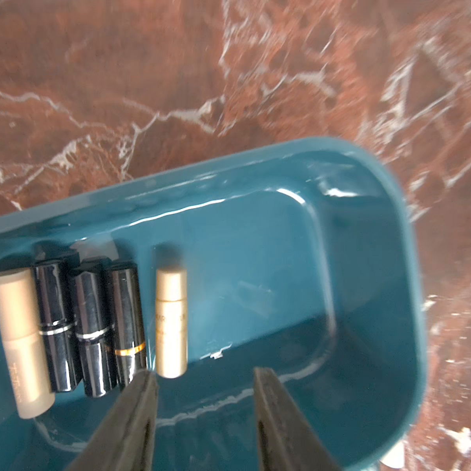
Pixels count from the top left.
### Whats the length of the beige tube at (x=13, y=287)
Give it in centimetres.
Approximately 8.6 centimetres.

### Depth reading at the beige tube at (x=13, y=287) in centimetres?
Approximately 15.1 centimetres.

